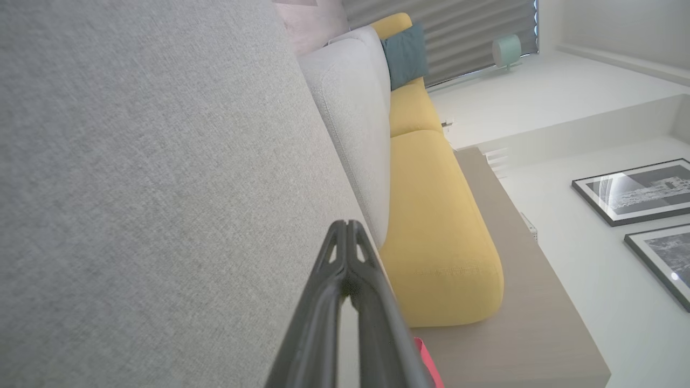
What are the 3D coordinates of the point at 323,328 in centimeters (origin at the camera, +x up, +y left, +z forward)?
(-2.9, 0.5, 6.2)

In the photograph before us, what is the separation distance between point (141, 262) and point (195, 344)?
56 mm

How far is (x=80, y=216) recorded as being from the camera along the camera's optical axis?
108 mm

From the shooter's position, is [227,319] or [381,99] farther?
[381,99]

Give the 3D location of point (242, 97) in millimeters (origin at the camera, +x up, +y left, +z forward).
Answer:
(92, 87, 222)

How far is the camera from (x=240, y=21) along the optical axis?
250 millimetres

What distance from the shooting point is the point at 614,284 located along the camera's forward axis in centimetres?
108.2

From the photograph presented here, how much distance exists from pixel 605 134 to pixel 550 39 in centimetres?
194.8

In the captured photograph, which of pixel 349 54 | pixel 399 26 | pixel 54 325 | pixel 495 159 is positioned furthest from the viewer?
pixel 399 26

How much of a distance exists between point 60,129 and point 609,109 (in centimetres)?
250.2

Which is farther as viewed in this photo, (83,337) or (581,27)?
(581,27)

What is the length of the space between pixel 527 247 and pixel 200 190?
1252mm

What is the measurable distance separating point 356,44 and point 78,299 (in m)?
1.360

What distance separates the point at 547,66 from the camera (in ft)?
8.684

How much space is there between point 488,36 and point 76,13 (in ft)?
12.910

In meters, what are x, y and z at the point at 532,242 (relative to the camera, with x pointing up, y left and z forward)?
(-0.155, -0.781, 1.073)

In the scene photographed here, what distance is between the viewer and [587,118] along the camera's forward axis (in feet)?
5.496

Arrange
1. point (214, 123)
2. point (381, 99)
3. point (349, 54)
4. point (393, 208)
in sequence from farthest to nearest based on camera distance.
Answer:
point (381, 99)
point (393, 208)
point (349, 54)
point (214, 123)

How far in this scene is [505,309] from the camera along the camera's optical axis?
2.937 feet

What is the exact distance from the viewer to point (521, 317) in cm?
85.4

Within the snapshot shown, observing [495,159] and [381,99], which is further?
[495,159]

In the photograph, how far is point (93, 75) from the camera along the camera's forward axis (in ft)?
0.396

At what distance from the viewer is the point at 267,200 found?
0.731ft
